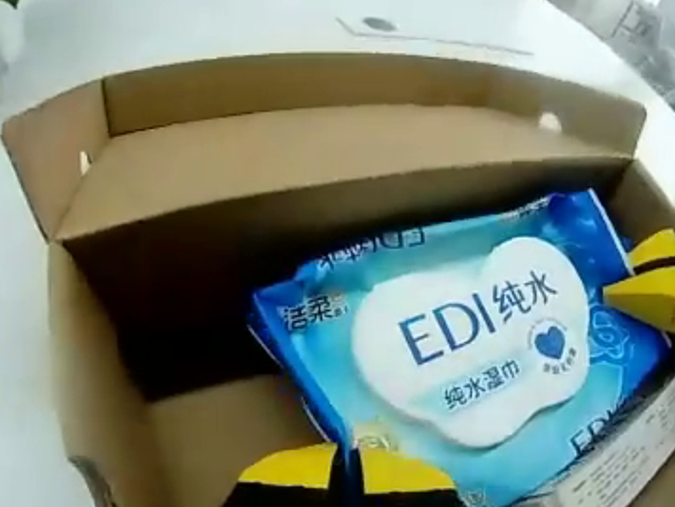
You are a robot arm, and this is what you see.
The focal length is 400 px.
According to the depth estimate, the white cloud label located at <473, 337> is 0.141m from the camera.
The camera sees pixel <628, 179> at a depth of 0.195m.
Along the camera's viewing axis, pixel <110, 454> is 0.086m out.
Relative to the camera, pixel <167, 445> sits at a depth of 0.147m.
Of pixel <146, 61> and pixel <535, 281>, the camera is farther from pixel <146, 61>.
